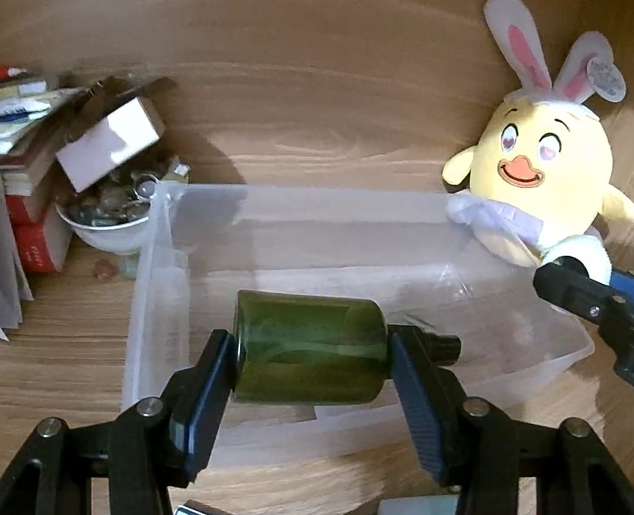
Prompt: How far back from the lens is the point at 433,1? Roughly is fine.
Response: 25 cm.

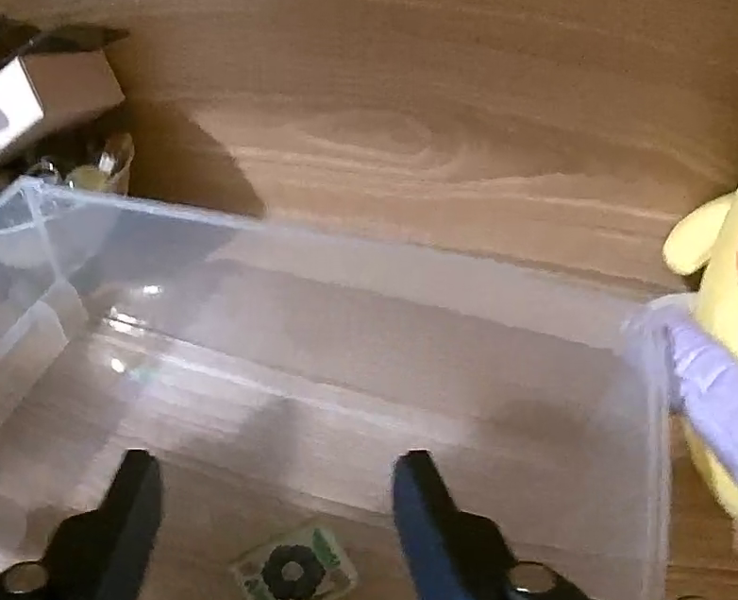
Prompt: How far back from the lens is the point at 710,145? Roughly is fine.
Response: 24 cm.

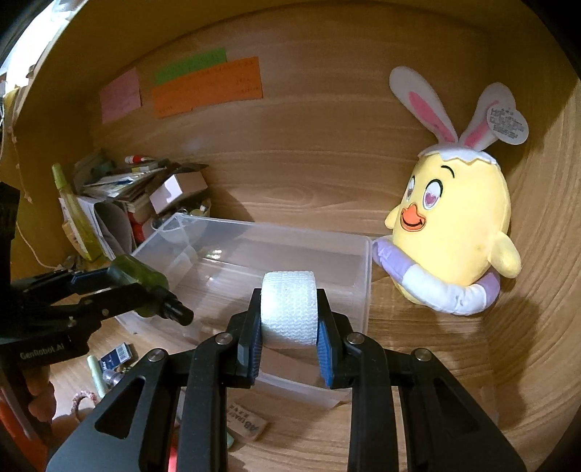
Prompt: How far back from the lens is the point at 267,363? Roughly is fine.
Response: 20 cm.

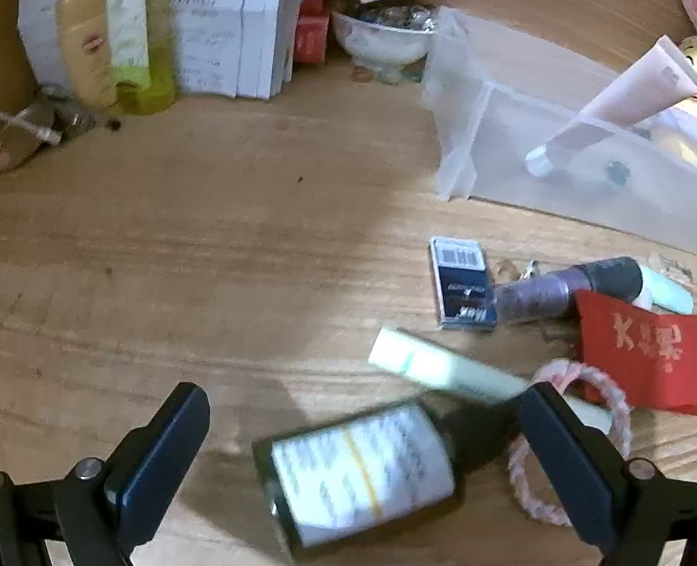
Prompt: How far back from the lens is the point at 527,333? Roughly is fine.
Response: 17 cm.

